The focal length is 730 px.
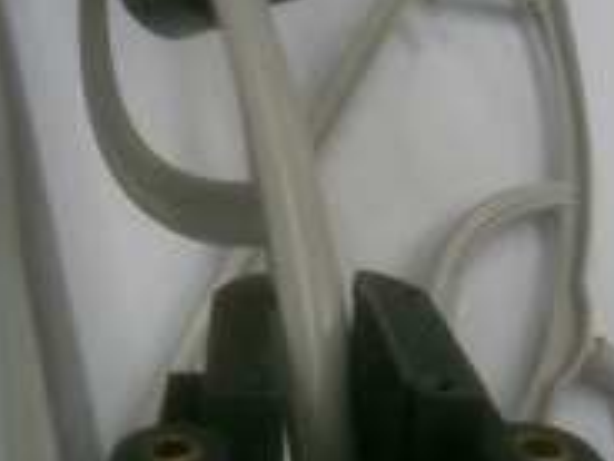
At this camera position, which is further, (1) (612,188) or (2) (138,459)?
(1) (612,188)

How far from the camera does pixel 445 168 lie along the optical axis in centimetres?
26.1

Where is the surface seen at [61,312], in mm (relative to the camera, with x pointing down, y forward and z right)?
(22, 193, -67)

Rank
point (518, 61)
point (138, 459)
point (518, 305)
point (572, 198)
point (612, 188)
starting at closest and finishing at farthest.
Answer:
point (138, 459), point (518, 305), point (572, 198), point (612, 188), point (518, 61)

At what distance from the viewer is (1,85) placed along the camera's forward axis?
0.227 m

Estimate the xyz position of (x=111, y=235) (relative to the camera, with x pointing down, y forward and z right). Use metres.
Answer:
(0.001, 0.210, -0.058)

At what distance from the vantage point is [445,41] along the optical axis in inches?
11.70

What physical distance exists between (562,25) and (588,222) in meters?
0.093

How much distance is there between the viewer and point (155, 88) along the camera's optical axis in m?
0.244

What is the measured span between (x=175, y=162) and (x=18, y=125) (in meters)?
0.050

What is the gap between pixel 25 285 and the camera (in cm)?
19.4

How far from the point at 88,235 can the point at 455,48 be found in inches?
6.57

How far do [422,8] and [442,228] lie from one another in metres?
0.106

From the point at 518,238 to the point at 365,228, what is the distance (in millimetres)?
55

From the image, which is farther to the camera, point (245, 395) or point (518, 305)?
point (518, 305)

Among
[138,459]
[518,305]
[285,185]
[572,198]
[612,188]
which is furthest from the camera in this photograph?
[612,188]

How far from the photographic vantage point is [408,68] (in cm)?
28.3

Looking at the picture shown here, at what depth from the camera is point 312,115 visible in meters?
0.256

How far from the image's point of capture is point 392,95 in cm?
27.3

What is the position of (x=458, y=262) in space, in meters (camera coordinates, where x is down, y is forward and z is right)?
(0.010, 0.232, 0.047)

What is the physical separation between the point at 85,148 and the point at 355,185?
88mm

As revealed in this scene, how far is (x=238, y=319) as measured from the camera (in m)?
0.093
